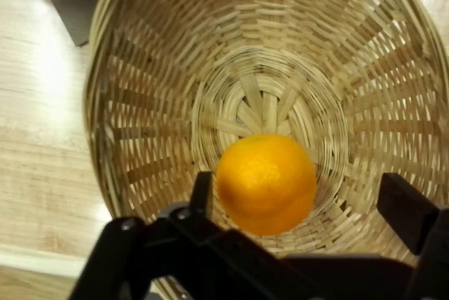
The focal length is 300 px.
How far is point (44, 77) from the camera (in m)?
0.200
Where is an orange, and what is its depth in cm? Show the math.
Position in the image: (266, 185)
Opposite edges: (262, 134), (269, 235)
Apparent span = sqrt((269 - 262)**2 + (235 - 134)**2) = 101 px
True span ~ 5.5 cm
Distance from the camera = focal length * true span / apparent span = 300 * 5.5 / 101 = 16.3 cm
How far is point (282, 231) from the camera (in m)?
0.165
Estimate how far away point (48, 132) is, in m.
0.207
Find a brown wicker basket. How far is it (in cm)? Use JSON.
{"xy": [153, 83], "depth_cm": 17.4}
